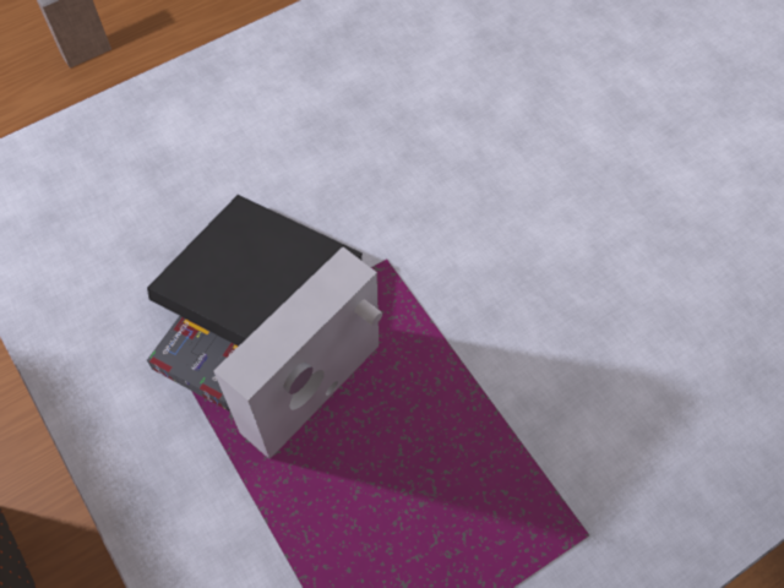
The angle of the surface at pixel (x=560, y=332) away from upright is 90 degrees.
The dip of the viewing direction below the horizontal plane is 61 degrees.
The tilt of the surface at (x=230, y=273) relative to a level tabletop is 12 degrees.
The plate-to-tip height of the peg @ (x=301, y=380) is 7 mm.
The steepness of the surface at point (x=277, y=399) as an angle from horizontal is 90 degrees.
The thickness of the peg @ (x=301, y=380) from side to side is 31 mm.
